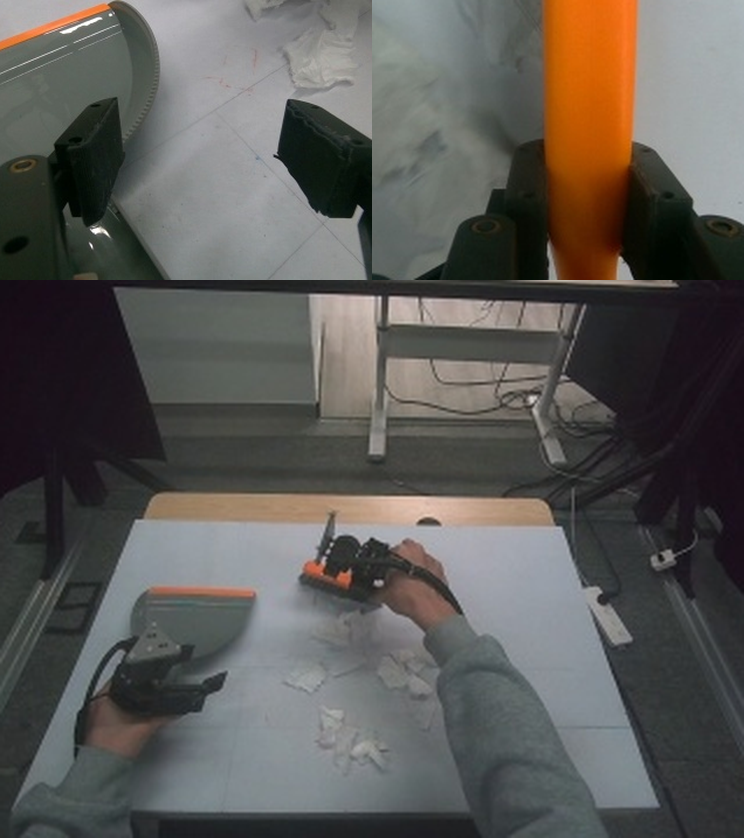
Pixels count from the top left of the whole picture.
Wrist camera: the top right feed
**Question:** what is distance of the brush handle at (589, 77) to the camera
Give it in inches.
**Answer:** 3.3 in

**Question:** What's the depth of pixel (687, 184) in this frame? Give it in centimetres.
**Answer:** 17.7 cm

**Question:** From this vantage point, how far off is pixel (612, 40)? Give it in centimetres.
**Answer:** 8.2 cm

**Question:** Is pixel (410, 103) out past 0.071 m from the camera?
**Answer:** yes

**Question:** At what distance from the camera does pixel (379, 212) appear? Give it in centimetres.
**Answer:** 13.5 cm

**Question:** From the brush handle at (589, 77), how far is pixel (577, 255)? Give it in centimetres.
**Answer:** 4.5 cm

